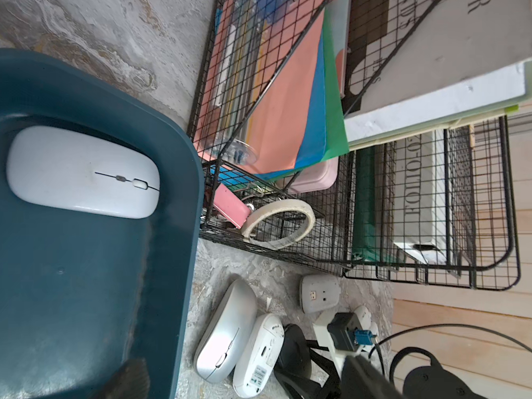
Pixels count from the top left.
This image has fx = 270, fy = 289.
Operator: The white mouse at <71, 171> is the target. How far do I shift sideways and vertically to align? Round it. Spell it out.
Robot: Thirteen centimetres left and two centimetres up.
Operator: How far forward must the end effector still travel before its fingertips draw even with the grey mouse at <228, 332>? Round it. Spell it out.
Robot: Fifteen centimetres.
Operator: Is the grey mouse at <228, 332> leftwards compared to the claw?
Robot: Yes.
